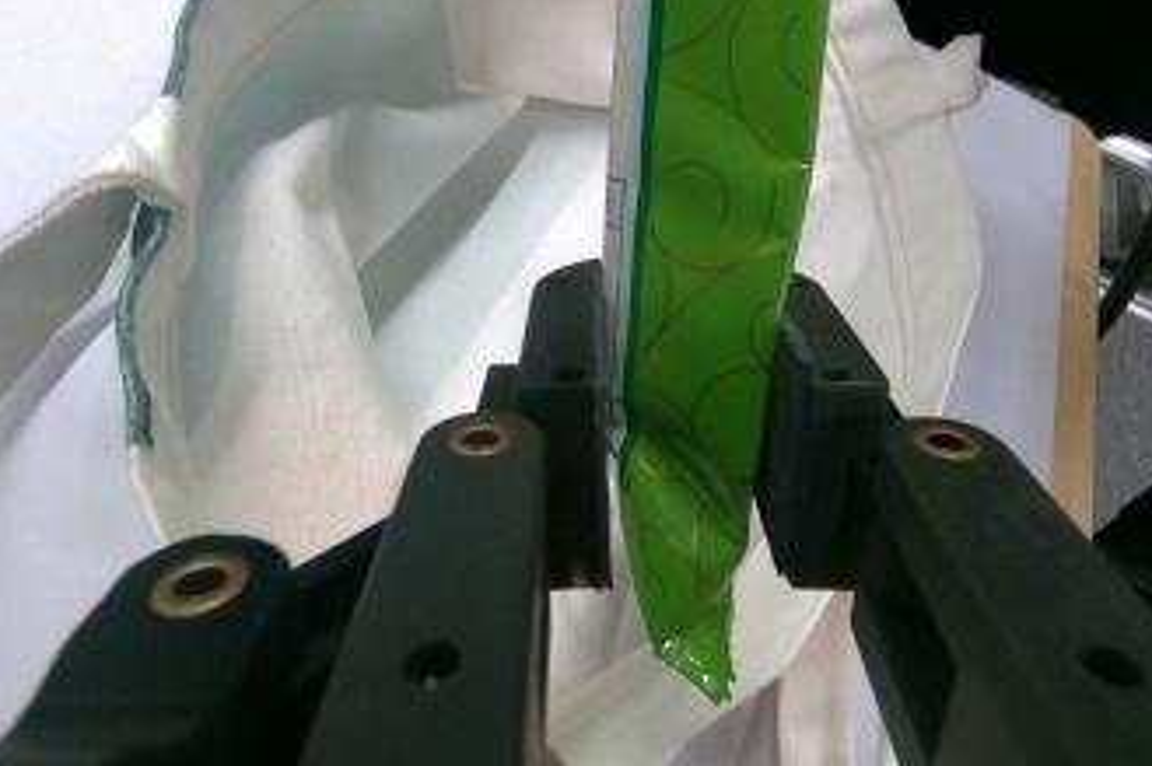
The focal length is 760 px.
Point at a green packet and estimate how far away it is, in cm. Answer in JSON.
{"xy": [716, 152], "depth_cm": 8.5}
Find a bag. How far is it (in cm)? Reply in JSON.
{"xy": [295, 250], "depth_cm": 17.2}
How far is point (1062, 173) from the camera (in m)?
0.395
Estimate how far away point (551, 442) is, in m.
0.083
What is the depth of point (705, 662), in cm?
9.9
